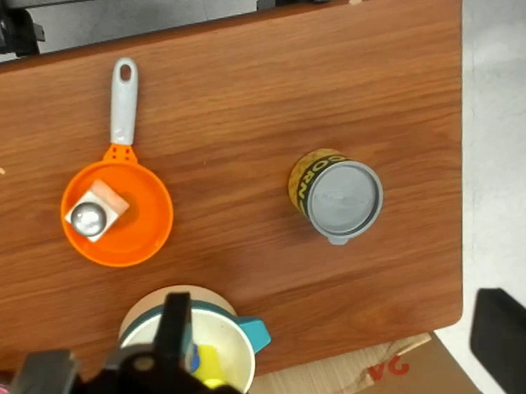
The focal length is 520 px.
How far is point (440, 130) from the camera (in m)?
0.474
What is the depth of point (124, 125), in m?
0.397
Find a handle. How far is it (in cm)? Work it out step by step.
Location: (123, 106)
Endpoints: (122, 144), (126, 58)
Size in pixels = √((126 - 122)² + (144 - 58)²) = 86 px
Physical size ≈ 6.3 cm
Depth = focal length · physical size / size in pixels = 520 · 6.3 / 86 = 38.1 cm
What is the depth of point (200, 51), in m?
0.413
